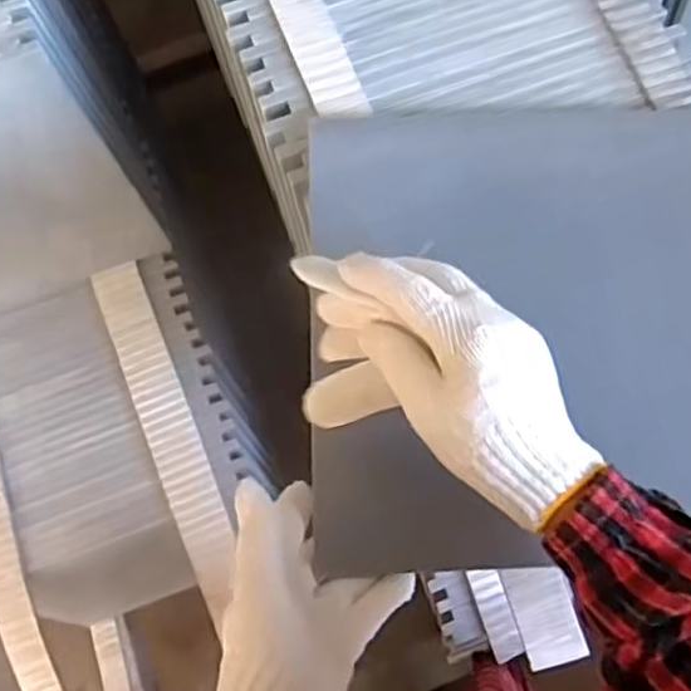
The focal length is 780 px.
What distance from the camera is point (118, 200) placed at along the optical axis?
769 millimetres

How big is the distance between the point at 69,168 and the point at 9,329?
23.7cm

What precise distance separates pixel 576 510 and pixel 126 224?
59.0 cm

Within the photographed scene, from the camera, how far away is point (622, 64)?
0.563 metres

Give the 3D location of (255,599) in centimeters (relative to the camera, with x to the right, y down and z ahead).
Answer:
(-4.2, 12.3, 38.6)

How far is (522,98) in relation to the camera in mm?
564

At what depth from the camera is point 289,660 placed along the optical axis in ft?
1.257

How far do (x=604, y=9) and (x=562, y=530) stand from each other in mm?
415

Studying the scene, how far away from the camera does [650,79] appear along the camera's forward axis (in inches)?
21.87

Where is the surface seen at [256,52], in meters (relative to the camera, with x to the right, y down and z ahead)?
(-0.064, -0.219, 0.577)

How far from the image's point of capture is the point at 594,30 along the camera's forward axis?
22.42 inches

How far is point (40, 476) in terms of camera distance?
0.832 metres

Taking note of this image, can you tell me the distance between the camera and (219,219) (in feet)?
4.554

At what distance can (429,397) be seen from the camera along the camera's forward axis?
384mm

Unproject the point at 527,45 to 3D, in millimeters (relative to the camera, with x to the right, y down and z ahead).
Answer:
(137, -225, 568)
